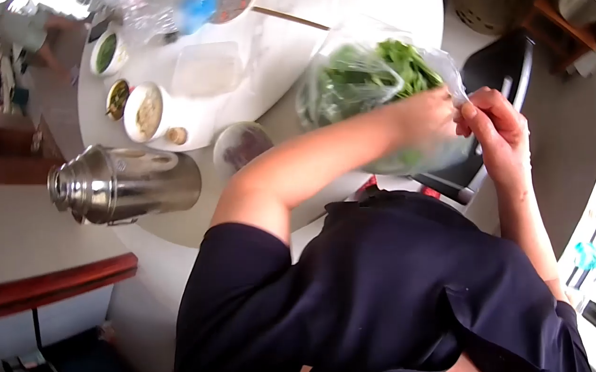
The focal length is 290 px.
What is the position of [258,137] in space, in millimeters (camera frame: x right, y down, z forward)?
(-82, -100, 591)

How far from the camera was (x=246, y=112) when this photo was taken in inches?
24.83

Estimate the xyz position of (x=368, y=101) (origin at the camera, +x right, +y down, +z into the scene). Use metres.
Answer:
(0.103, -0.123, 0.403)

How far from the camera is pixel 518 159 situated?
9.20 inches

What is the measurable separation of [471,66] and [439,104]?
424mm

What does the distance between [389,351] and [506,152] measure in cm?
21.7

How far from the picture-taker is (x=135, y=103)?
2.159ft

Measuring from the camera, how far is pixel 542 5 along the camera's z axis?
2.182 feet

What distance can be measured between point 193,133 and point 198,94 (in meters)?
0.10

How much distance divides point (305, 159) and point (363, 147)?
0.251ft

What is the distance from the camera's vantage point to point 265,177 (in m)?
0.35

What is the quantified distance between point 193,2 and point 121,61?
0.33m

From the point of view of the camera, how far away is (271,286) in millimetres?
224

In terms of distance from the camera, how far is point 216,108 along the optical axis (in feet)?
2.13

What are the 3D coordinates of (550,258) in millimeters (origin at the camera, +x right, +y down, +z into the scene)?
(336, 117, 274)

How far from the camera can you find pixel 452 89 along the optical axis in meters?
0.25

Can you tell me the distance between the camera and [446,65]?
24.9cm

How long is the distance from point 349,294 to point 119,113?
0.77 metres
